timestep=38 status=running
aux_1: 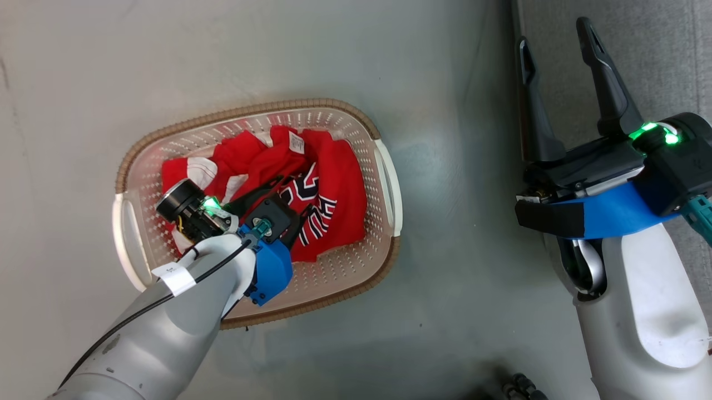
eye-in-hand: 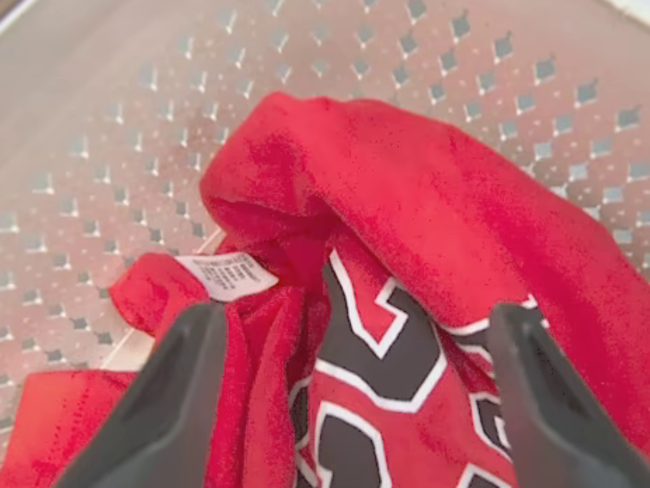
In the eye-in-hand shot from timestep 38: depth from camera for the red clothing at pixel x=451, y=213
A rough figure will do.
approx. 167 millimeters
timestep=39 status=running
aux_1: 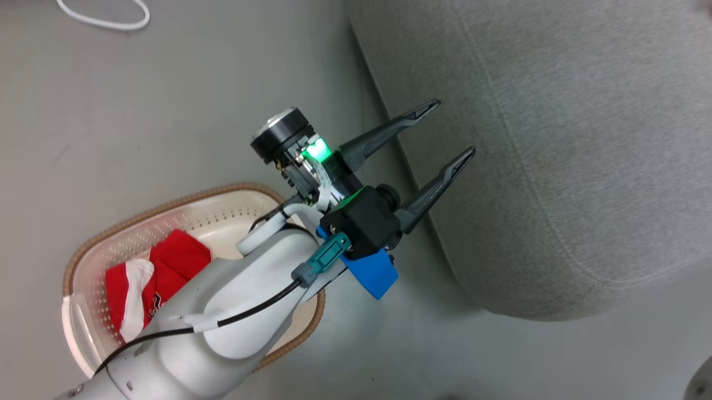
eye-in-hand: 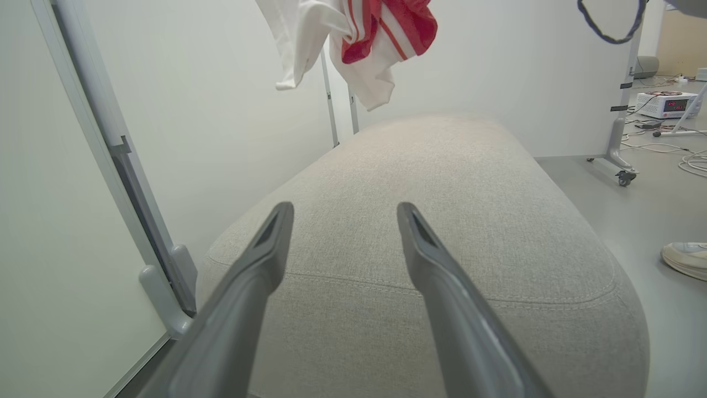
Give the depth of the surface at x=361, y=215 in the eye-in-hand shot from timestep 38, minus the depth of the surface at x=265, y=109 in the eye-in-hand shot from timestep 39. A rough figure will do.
-784 millimeters
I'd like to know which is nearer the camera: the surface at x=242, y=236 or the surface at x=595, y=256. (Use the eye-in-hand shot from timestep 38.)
the surface at x=595, y=256
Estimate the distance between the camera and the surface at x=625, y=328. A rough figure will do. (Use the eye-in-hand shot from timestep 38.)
approx. 168 millimeters
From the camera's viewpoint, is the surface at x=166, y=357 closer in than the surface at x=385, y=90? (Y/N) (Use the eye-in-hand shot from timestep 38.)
Y
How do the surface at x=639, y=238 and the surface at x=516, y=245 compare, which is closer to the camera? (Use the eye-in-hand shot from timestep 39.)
the surface at x=516, y=245
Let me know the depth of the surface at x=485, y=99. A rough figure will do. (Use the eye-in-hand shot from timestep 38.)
approx. 193 millimeters
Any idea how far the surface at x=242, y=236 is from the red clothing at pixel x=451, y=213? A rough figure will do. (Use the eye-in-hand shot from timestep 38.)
approx. 68 millimeters
